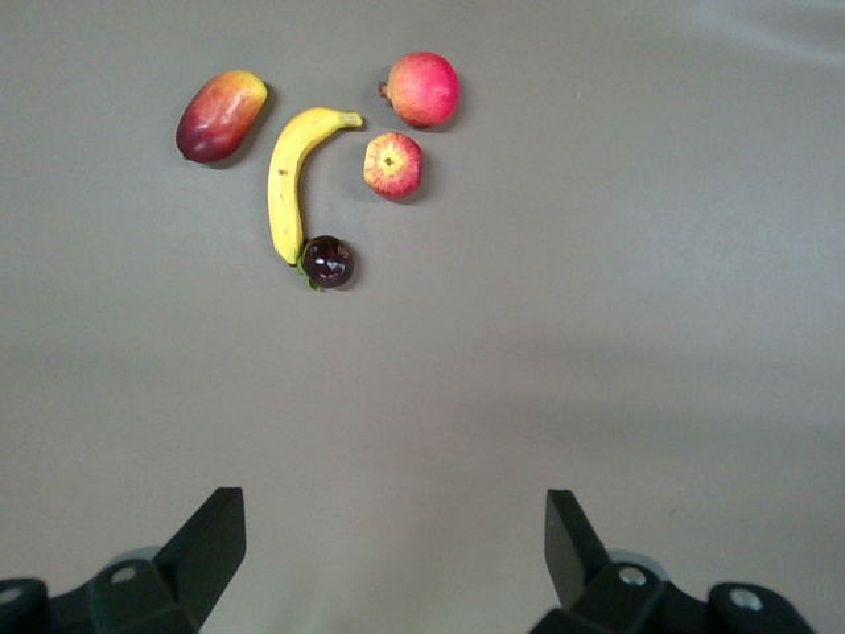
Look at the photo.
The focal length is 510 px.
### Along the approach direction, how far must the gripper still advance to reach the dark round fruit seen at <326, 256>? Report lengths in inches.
That'd be 16.7 in.

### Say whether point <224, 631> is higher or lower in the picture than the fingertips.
In the picture, point <224, 631> appears lower than the fingertips.

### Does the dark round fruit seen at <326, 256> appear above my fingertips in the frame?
Yes.

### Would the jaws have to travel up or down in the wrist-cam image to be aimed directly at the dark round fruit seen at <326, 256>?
Camera frame says up.

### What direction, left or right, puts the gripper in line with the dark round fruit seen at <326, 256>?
Left.

